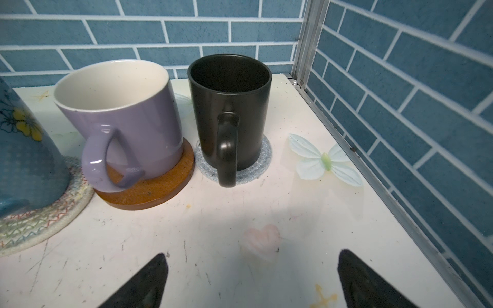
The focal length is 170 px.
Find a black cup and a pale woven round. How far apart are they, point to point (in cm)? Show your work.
Black cup: pixel (230, 80), depth ≈ 21.0 cm
Pale woven round: pixel (245, 175), depth ≈ 21.5 cm
Offset across the image ≈ 11.0 cm
Depth offset = 21.5 − 21.0 = 0.5 cm
Total distance = √(offset across the image² + depth offset²) = √(11.0² + 0.5²) = 11.0 cm
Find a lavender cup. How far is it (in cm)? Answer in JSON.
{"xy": [115, 97], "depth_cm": 18.5}
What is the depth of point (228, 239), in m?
0.171
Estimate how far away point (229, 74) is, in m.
0.206
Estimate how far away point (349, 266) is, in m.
0.079
